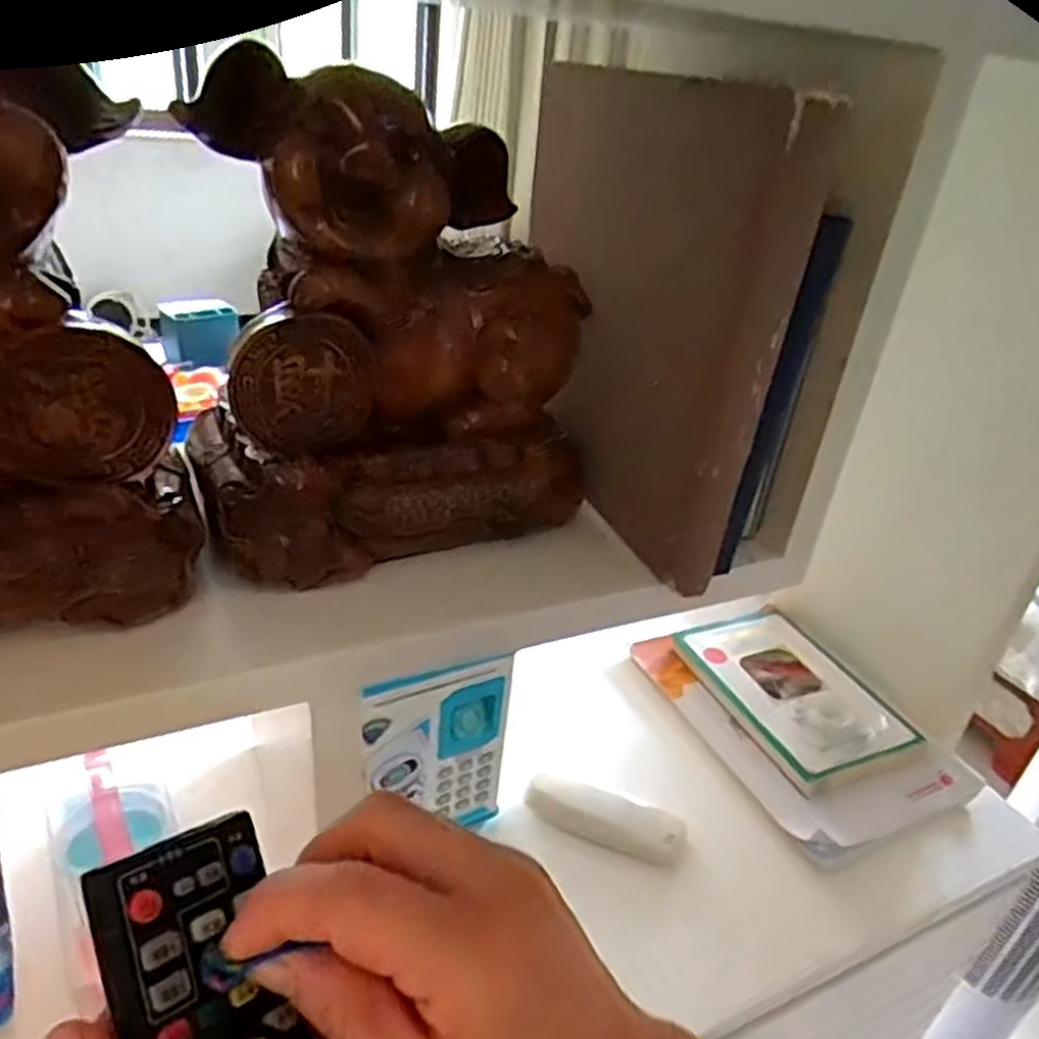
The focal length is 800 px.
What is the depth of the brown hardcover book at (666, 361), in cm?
46.3
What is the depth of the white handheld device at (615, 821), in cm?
64.7
